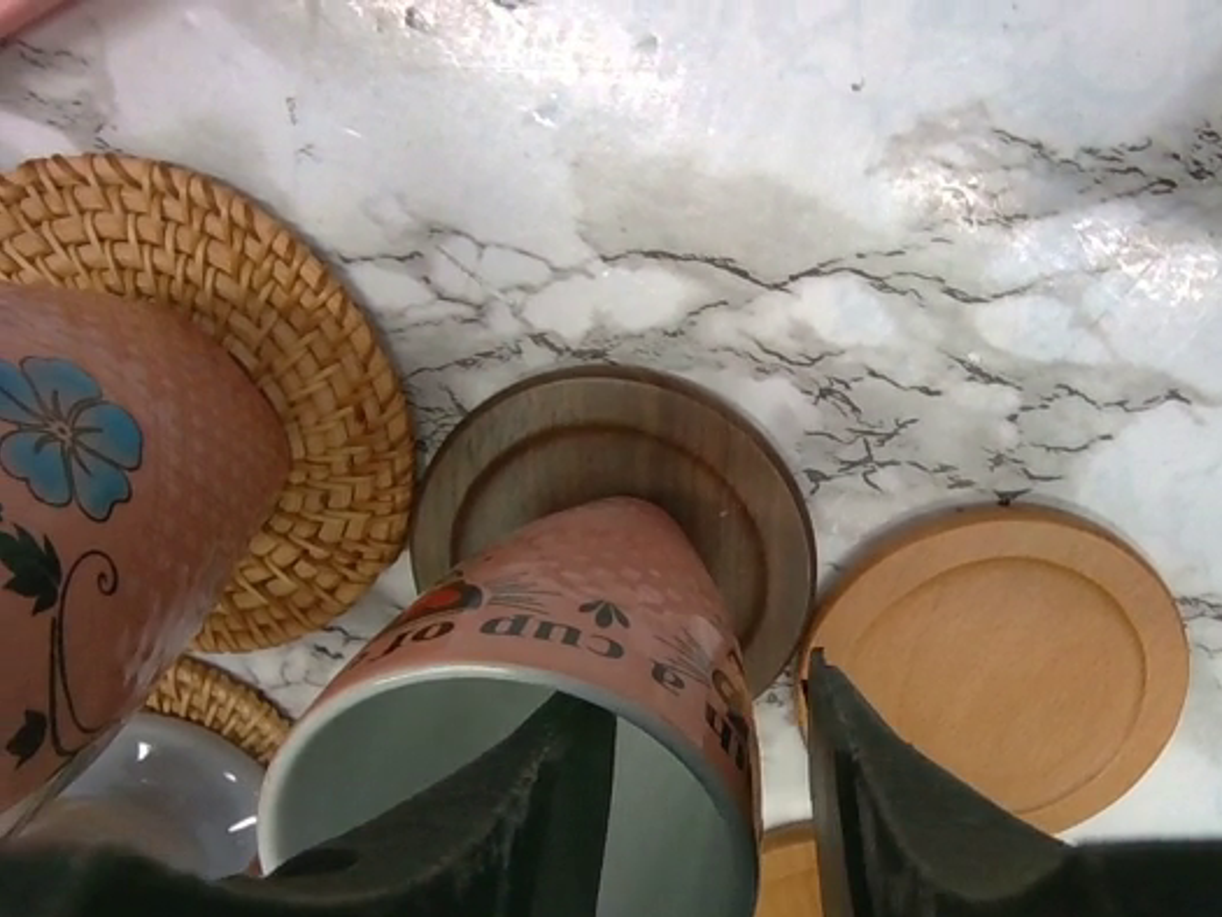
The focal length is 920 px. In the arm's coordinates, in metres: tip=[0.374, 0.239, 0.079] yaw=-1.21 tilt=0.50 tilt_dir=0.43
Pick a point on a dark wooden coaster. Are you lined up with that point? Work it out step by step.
Dark wooden coaster: at (676, 445)
Where the gripper would land: (711, 684)
Offset right in the image ≈ -0.011 m
Offset up in the image ≈ 0.025 m
Image right, in the arm's axes = (cos(yaw), sin(yaw)) = (cos(-1.21), sin(-1.21)) = (0.353, -0.936)
Image up, in the arm's axes = (-sin(yaw), cos(yaw)) = (0.936, 0.353)
Move = offset right * image right + offset up * image up = -0.011 * (0.353, -0.936) + 0.025 * (0.936, 0.353) = (0.020, 0.019) m
Target = tip + move = (0.374, 0.239) + (0.020, 0.019) = (0.394, 0.258) m
Distance to move = sqrt(0.020^2 + 0.019^2) = 0.028 m
Lined up (within 0.02 m)? 0.028 >= 0.02, so no
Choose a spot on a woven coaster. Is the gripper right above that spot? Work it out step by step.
Woven coaster: at (210, 303)
Where the gripper would land: (711, 684)
Offset right in the image ≈ -0.103 m
Offset up in the image ≈ 0.055 m
Image right, in the arm's axes = (cos(yaw), sin(yaw)) = (cos(-1.21), sin(-1.21)) = (0.353, -0.936)
Image up, in the arm's axes = (-sin(yaw), cos(yaw)) = (0.936, 0.353)
Move = offset right * image right + offset up * image up = -0.103 * (0.353, -0.936) + 0.055 * (0.936, 0.353) = (0.015, 0.116) m
Target = tip + move = (0.374, 0.239) + (0.015, 0.116) = (0.389, 0.355) m
Distance to move = sqrt(0.015^2 + 0.116^2) = 0.117 m
Lined up (within 0.02 m)? 0.117 >= 0.02, so no
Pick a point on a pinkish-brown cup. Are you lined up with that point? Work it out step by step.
Pinkish-brown cup: at (583, 631)
Where the gripper would land: (711, 684)
Offset right in the image ≈ -0.015 m
Offset up in the image ≈ 0.020 m
Image right, in the arm's axes = (cos(yaw), sin(yaw)) = (cos(-1.21), sin(-1.21)) = (0.353, -0.936)
Image up, in the arm's axes = (-sin(yaw), cos(yaw)) = (0.936, 0.353)
Move = offset right * image right + offset up * image up = -0.015 * (0.353, -0.936) + 0.020 * (0.936, 0.353) = (0.013, 0.021) m
Target = tip + move = (0.374, 0.239) + (0.013, 0.021) = (0.387, 0.260) m
Distance to move = sqrt(0.013^2 + 0.021^2) = 0.025 m
Lined up (within 0.02 m)? 0.025 >= 0.02, so no
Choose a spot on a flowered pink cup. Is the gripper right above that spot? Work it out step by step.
Flowered pink cup: at (91, 489)
Where the gripper would land: (711, 684)
Offset right in the image ≈ -0.081 m
Offset up in the image ≈ 0.037 m
Image right, in the arm's axes = (cos(yaw), sin(yaw)) = (cos(-1.21), sin(-1.21)) = (0.353, -0.936)
Image up, in the arm's axes = (-sin(yaw), cos(yaw)) = (0.936, 0.353)
Move = offset right * image right + offset up * image up = -0.081 * (0.353, -0.936) + 0.037 * (0.936, 0.353) = (0.006, 0.089) m
Target = tip + move = (0.374, 0.239) + (0.006, 0.089) = (0.380, 0.328) m
Distance to move = sqrt(0.006^2 + 0.089^2) = 0.089 m
Lined up (within 0.02 m)? 0.089 >= 0.02, so no
